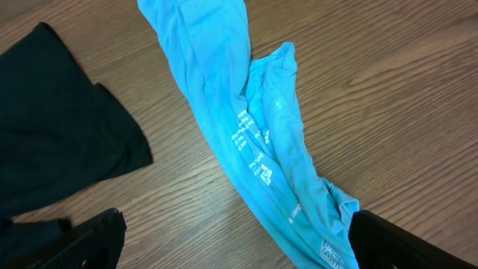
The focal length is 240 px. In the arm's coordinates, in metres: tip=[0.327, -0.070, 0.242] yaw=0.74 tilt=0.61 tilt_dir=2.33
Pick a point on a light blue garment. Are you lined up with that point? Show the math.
Light blue garment: at (237, 90)
Where the gripper would land if it went straight down: (239, 190)
Offset right in the image ≈ -0.003 m
Offset up in the image ≈ 0.142 m
Image right, in the arm's axes = (cos(yaw), sin(yaw)) = (cos(0.74), sin(0.74)) = (0.738, 0.674)
Image up, in the arm's axes = (-sin(yaw), cos(yaw)) = (-0.674, 0.738)
Move = offset right × image right + offset up × image up = -0.003 × (0.738, 0.674) + 0.142 × (-0.674, 0.738) = (-0.098, 0.103) m
Target = tip + move = (0.327, -0.070) + (-0.098, 0.103) = (0.229, 0.033) m
Length of the move = √((-0.098)² + 0.103²) = 0.142 m
Lined up (within 0.02 m)? 0.142 ≥ 0.02, so no
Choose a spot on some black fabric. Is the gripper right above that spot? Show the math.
Black fabric: at (73, 143)
Where the gripper would land if it went straight down: (239, 190)
Offset right in the image ≈ -0.251 m
Offset up in the image ≈ 0.066 m
Image right, in the arm's axes = (cos(yaw), sin(yaw)) = (cos(0.74), sin(0.74)) = (0.738, 0.674)
Image up, in the arm's axes = (-sin(yaw), cos(yaw)) = (-0.674, 0.738)
Move = offset right × image right + offset up × image up = -0.251 × (0.738, 0.674) + 0.066 × (-0.674, 0.738) = (-0.230, -0.120) m
Target = tip + move = (0.327, -0.070) + (-0.230, -0.120) = (0.097, -0.190) m
Length of the move = √((-0.230)² + (-0.120)²) = 0.259 m
Lined up (within 0.02 m)? 0.259 ≥ 0.02, so no
